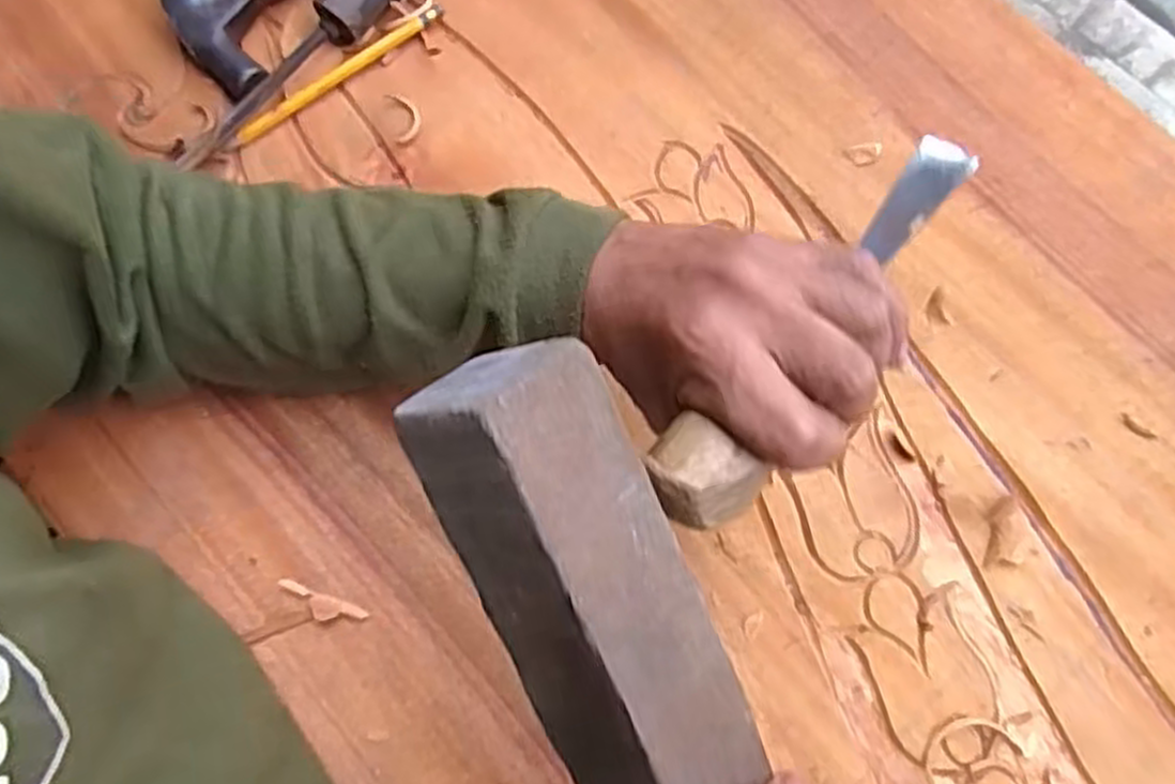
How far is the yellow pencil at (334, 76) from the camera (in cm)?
48.8
